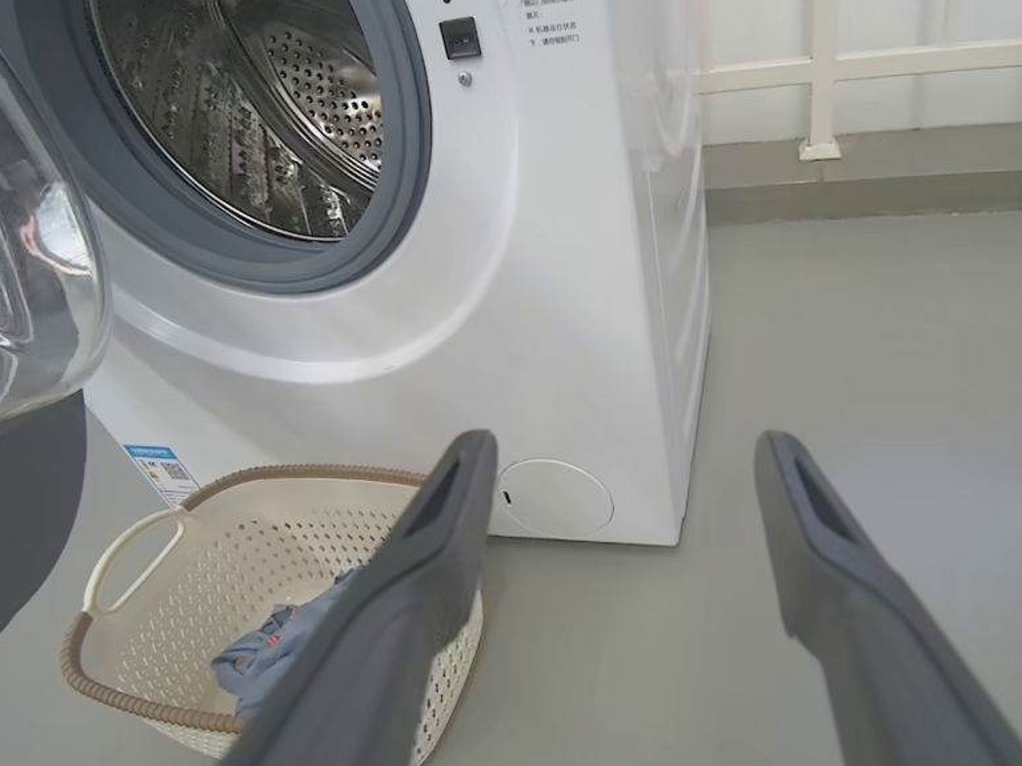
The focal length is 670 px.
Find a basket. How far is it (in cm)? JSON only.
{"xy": [288, 522], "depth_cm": 61.8}
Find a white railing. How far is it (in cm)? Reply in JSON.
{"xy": [821, 69], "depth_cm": 109.3}
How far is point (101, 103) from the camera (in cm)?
50.7
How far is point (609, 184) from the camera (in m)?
0.40
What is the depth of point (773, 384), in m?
0.79
